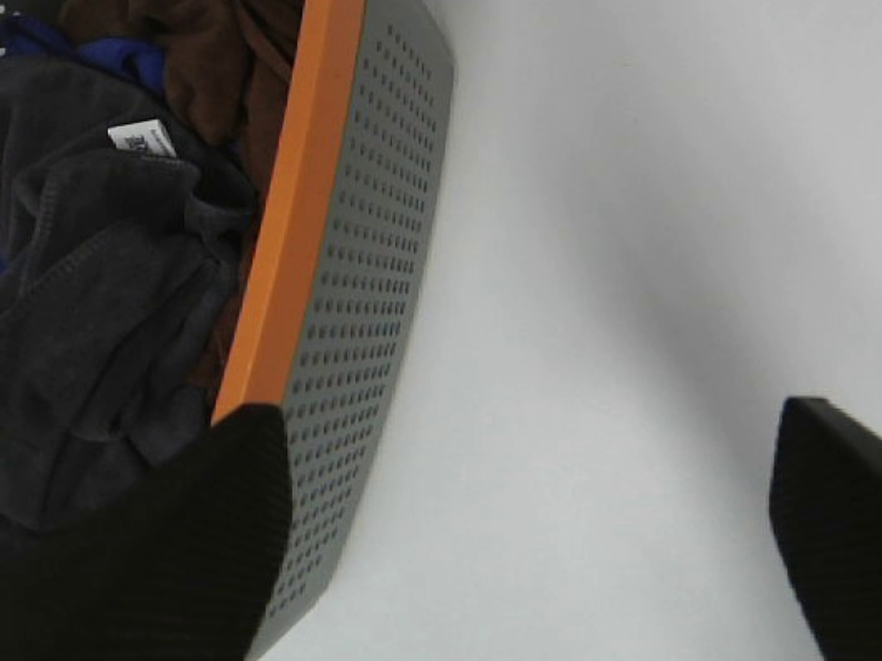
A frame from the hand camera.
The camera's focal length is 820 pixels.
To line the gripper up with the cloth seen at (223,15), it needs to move 14 cm to the left.
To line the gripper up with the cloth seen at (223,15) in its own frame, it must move 3 cm up.
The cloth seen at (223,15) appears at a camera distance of 39 cm.
